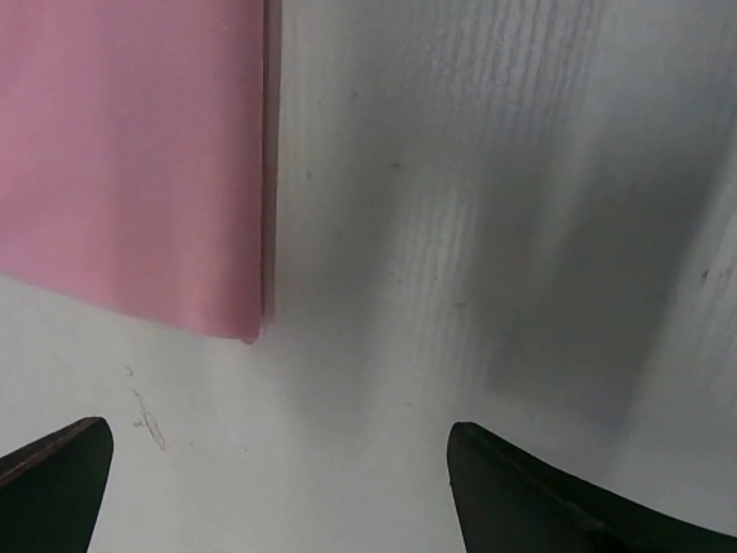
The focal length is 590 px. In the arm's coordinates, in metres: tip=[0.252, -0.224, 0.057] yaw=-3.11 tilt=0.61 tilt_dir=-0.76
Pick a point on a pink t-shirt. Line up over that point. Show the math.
Pink t-shirt: at (65, 144)
Going straight down, the gripper lands at: (341, 365)
Offset right in the picture ≈ -0.087 m
Offset up in the picture ≈ 0.062 m
Picture right, in the arm's axes = (cos(yaw), sin(yaw)) = (cos(-3.11), sin(-3.11)) = (-1.000, -0.032)
Picture up, in the arm's axes = (-sin(yaw), cos(yaw)) = (0.032, -1.000)
Move = offset right · picture right + offset up · picture up = -0.087 · (-1.000, -0.032) + 0.062 · (0.032, -1.000) = (0.089, -0.059) m
New position = tip + move = (0.252, -0.224) + (0.089, -0.059) = (0.341, -0.283) m
Distance to move = √(0.089² + (-0.059)²) = 0.107 m
Lined up before moving (within 0.02 m)? 0.107 ≥ 0.02, so no
